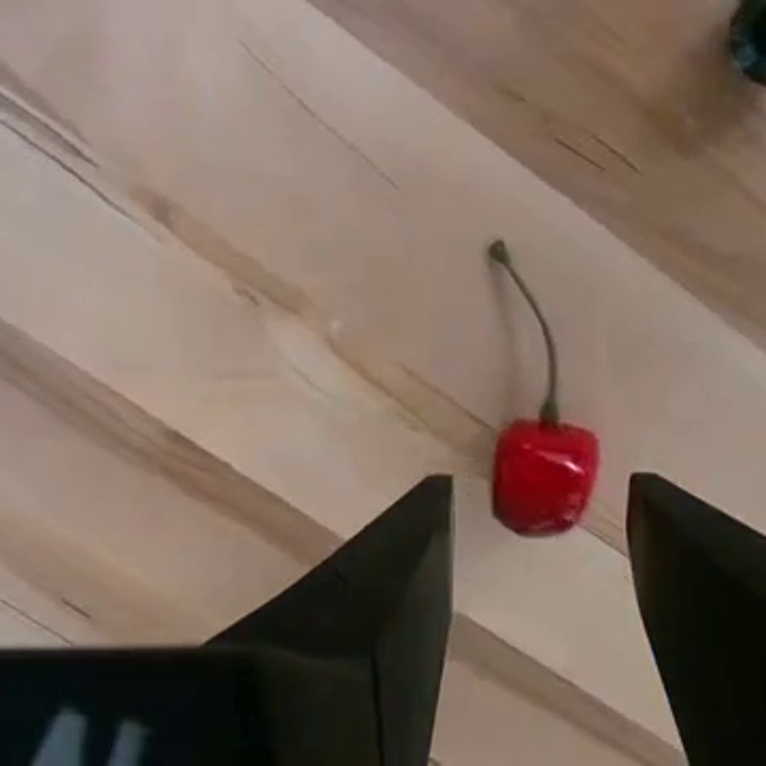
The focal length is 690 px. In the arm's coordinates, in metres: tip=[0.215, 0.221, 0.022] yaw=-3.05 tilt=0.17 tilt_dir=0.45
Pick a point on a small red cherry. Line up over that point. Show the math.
Small red cherry: pixel (547, 447)
Where the gripper would land: (559, 438)
Error right in the picture ≈ -0.001 m
Error up in the picture ≈ -0.002 m
Picture right, in the arm's axes = (cos(yaw), sin(yaw)) = (cos(-3.05), sin(-3.05)) = (-0.996, -0.091)
Picture up, in the arm's axes = (-sin(yaw), cos(yaw)) = (0.091, -0.996)
Move = error right · picture right + error up · picture up = -0.001 · (-0.996, -0.091) + (-0.002) · (0.091, -0.996) = (0.001, 0.002) m
Goal = tip + move = (0.215, 0.221) + (0.001, 0.002) = (0.216, 0.223) m
Length of the move = √(0.001² + 0.002²) = 0.002 m
Already lined up (within 0.02 m)? 0.002 < 0.02, so yes
